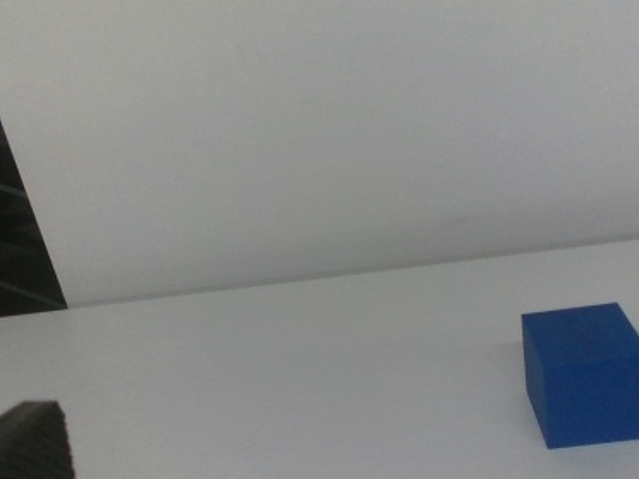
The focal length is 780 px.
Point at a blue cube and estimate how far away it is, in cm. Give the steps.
Position in the image: (586, 356)
Opposite edges: (581, 308), (595, 441)
Size in the image = sqrt((595 - 581)**2 + (441 - 308)**2) = 134 px
Actual size ~ 6.6 cm
Distance from the camera = focal length * actual size / size in the image = 780 * 6.6 / 134 = 38.4 cm
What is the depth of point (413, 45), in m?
0.570
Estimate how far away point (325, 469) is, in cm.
40.2
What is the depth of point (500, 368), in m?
0.458
